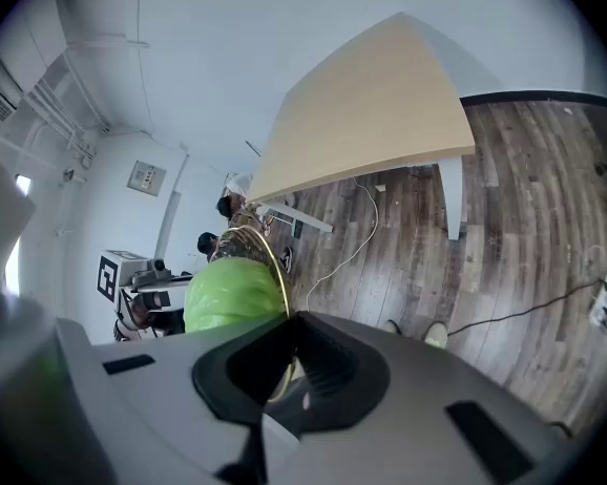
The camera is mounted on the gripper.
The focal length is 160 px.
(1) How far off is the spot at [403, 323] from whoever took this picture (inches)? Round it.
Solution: Close to 31 in.
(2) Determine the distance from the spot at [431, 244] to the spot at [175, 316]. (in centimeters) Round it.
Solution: Around 108 cm.
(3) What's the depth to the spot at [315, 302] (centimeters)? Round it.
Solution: Looks like 130 cm.
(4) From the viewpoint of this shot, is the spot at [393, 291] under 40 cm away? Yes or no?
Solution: no
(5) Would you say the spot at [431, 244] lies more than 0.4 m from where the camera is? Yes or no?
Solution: yes
